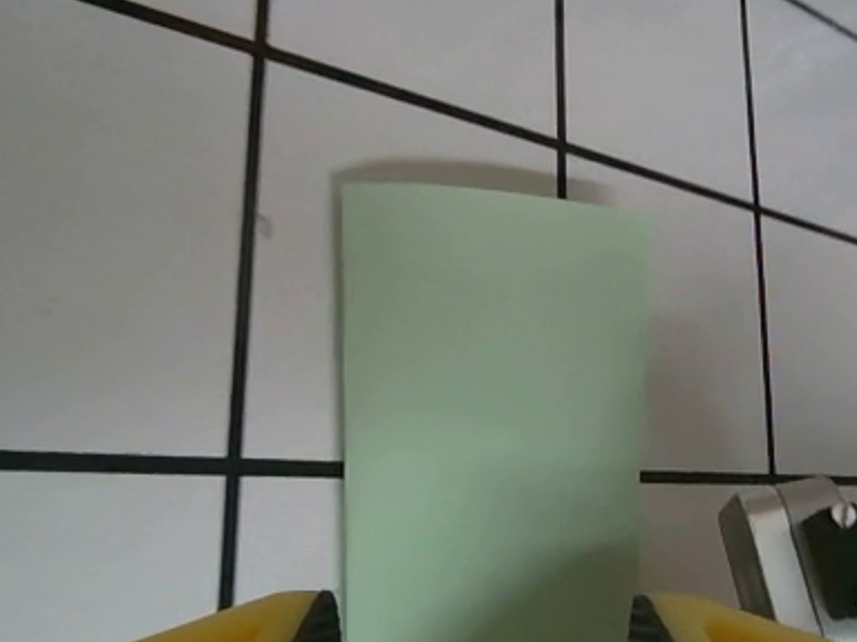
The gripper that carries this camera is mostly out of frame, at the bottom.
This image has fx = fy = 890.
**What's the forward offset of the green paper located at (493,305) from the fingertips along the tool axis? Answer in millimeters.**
153 mm

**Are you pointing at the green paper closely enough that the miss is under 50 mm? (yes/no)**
yes

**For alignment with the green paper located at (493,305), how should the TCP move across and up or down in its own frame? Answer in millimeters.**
right by 3 mm, down by 37 mm

